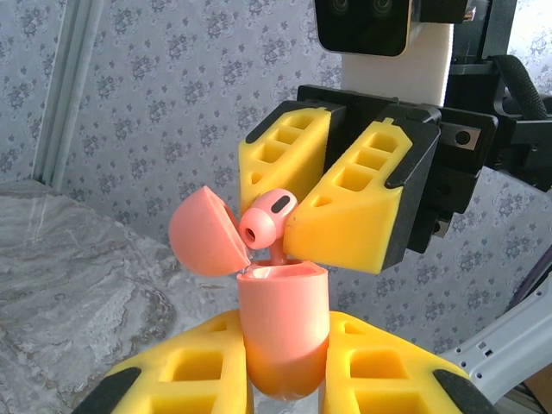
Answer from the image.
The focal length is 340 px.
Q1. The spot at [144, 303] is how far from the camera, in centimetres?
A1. 52 centimetres

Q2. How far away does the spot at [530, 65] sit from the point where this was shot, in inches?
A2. 22 inches

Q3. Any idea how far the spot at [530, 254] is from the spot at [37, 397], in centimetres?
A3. 80 centimetres

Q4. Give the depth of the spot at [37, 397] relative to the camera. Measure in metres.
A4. 0.34 metres

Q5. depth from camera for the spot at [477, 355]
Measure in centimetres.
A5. 37 centimetres

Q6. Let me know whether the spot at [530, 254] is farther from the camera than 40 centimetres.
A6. yes

